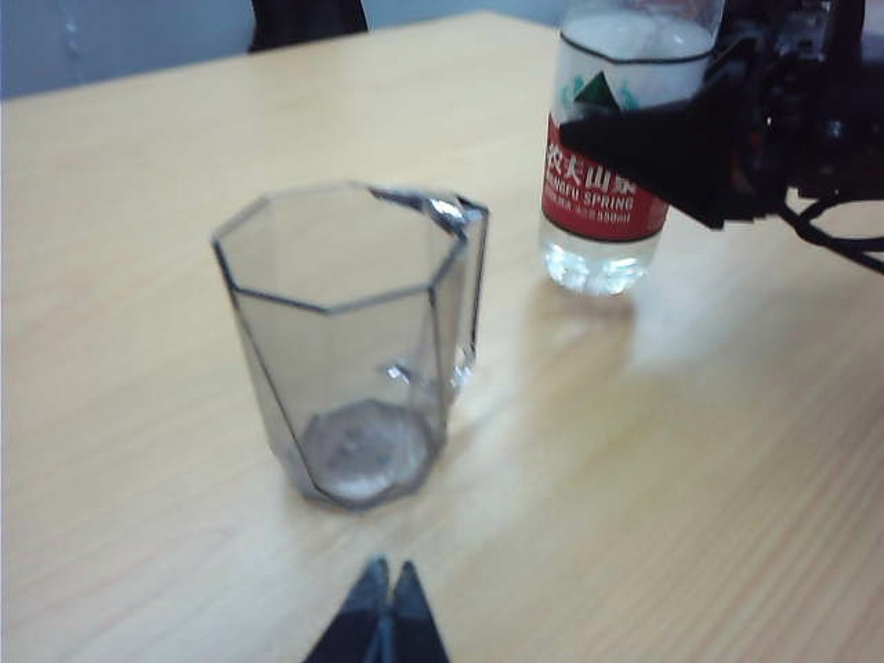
Operator: In the wrist camera, up or down from the end effector centerline, how far is the bottle in centimeters? Tell me briefly.
Robot: Approximately 5.3 cm up.
Operator: On which side, left or right, of the fingers is the bottle? Tell me briefly.
Robot: Confirmed: right.
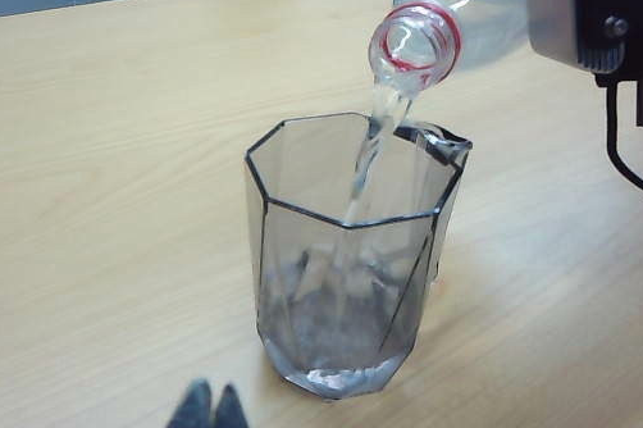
Operator: In the wrist camera, up or down from the end effector centerline, how far is the bottle in centimeters? Tell me briefly.
Robot: Approximately 2.2 cm up.
Operator: On which side, left or right, of the fingers is the bottle? Tell me briefly.
Robot: Confirmed: right.
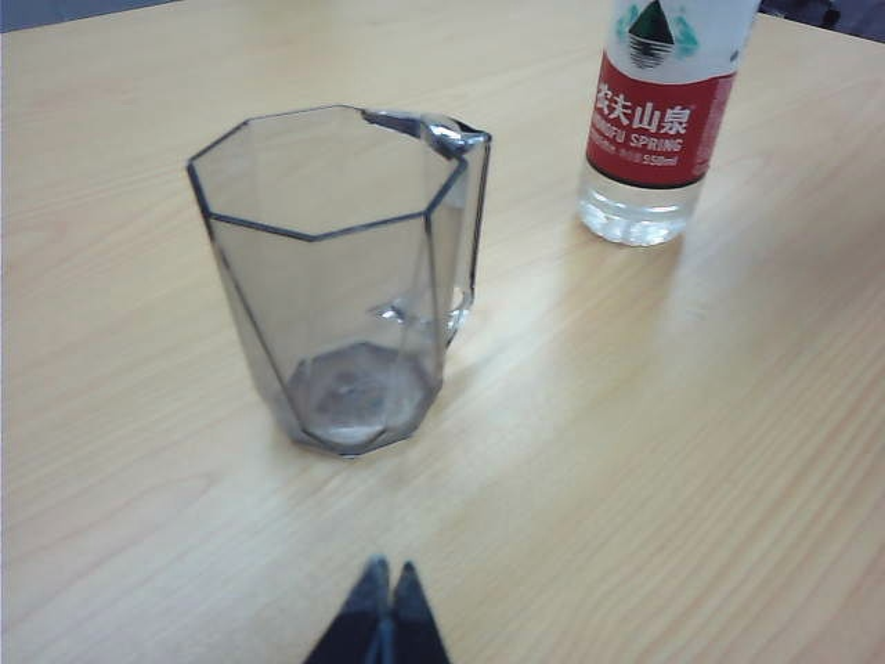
Operator: In the wrist camera, up or down from the end effector centerline, how far is the bottle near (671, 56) in centimeters? Tell me briefly.
Robot: Approximately 5.2 cm up.
Operator: On which side, left or right, of the fingers is the bottle? Tell me briefly.
Robot: Confirmed: right.
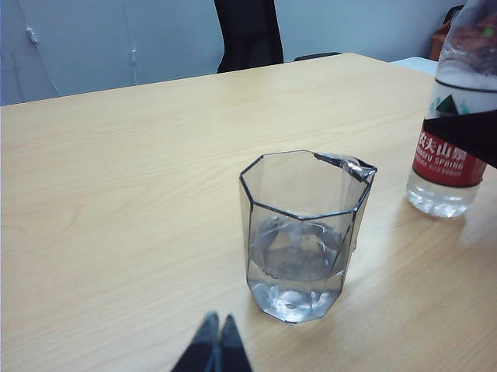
Operator: On which side, left or right, of the fingers is the bottle? Tell me briefly.
Robot: Confirmed: right.
